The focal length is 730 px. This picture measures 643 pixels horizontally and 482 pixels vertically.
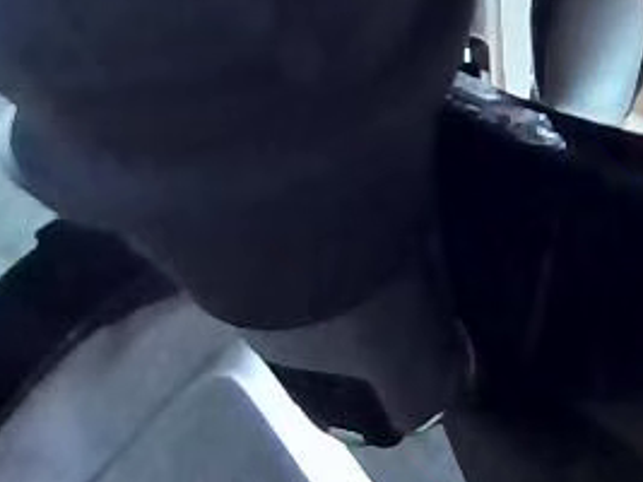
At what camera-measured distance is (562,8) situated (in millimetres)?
112

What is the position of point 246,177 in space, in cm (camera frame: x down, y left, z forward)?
(-0.5, 0.6, 5.8)

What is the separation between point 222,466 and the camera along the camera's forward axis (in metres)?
0.156

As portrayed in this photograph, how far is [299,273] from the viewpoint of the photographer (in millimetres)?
68

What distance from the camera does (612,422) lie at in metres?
0.072

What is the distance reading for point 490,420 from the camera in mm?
82

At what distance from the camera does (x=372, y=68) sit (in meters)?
0.059

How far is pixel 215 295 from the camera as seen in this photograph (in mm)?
68

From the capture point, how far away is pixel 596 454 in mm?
75

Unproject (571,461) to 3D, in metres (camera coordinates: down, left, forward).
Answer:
(0.024, -0.027, 0.077)

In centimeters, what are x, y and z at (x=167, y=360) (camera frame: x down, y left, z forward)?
(2.7, 3.4, 17.7)

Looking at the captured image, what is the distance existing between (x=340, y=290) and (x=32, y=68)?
3.1cm

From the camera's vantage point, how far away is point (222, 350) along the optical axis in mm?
168

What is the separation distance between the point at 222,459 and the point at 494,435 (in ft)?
0.284
